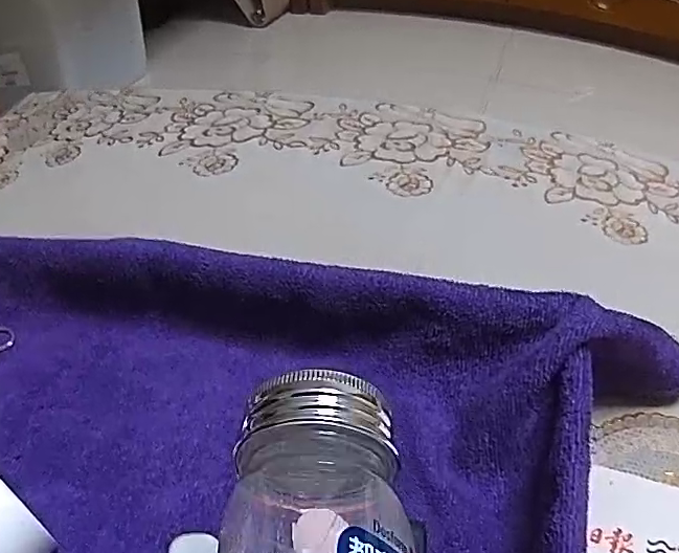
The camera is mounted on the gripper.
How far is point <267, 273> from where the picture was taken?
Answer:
approximately 228 mm
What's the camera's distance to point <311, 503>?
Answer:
approximately 99 mm
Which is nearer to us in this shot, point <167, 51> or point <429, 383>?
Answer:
point <429, 383>
